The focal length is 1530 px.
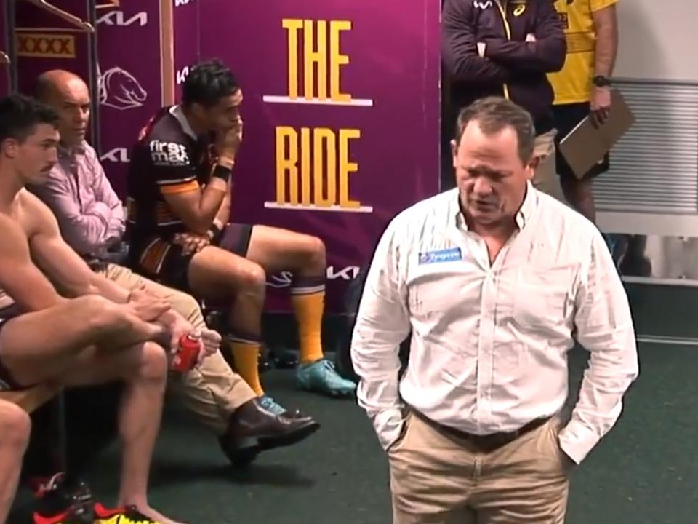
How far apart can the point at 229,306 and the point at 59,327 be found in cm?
120

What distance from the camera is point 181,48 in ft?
18.3

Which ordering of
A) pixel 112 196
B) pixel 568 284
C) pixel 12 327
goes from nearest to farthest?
pixel 568 284 → pixel 12 327 → pixel 112 196

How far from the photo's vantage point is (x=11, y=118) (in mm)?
3881

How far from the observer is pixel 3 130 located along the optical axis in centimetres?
389

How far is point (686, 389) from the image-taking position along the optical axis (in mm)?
5206

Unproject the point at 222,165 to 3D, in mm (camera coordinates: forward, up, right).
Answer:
(4954, 311, -407)

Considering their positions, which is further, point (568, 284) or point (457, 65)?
point (457, 65)

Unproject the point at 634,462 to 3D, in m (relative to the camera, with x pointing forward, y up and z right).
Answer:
(4.55, -0.60, 0.85)

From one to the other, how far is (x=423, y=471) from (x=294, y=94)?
2978 millimetres

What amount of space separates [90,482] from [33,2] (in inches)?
59.4

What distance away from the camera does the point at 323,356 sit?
5.41 m

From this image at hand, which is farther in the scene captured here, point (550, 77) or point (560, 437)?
point (550, 77)

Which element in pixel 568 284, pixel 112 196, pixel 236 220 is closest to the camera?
pixel 568 284

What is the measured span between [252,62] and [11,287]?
201cm

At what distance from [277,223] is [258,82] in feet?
1.74

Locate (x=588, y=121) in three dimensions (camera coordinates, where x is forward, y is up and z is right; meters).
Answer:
(6.03, 0.55, 0.95)

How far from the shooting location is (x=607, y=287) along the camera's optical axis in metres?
2.79

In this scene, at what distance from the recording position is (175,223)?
4911 millimetres

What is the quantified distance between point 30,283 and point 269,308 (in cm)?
201

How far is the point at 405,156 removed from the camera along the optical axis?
5.58 m

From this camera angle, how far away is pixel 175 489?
14.5 ft

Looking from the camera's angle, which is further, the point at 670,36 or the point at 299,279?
the point at 670,36
